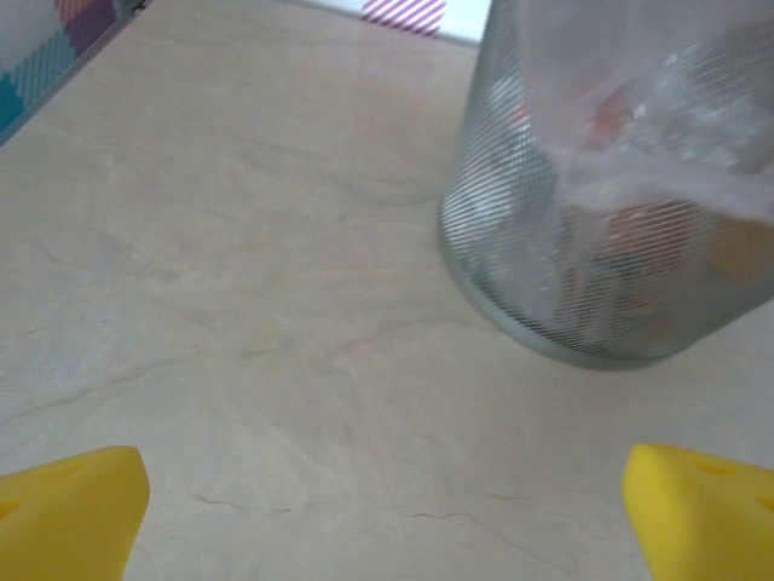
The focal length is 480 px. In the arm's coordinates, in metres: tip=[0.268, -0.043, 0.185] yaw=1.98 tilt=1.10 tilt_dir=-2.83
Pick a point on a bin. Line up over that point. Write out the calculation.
Bin: at (532, 279)
Going straight down, the gripper lands at: (323, 569)
Offset right in the image ~ 0.106 m
Offset up in the image ~ 0.139 m
Image right, in the arm's axes = (cos(yaw), sin(yaw)) = (cos(1.98), sin(1.98)) = (-0.398, 0.917)
Image up, in the arm's axes = (-sin(yaw), cos(yaw)) = (-0.917, -0.398)
Move = offset right * image right + offset up * image up = 0.106 * (-0.398, 0.917) + 0.139 * (-0.917, -0.398) = (-0.170, 0.042) m
Target = tip + move = (0.268, -0.043) + (-0.170, 0.042) = (0.098, -0.001) m
Length of the move = sqrt((-0.170)**2 + 0.042**2) = 0.175 m
Lined up before the move (within 0.02 m)? 0.175 >= 0.02, so no
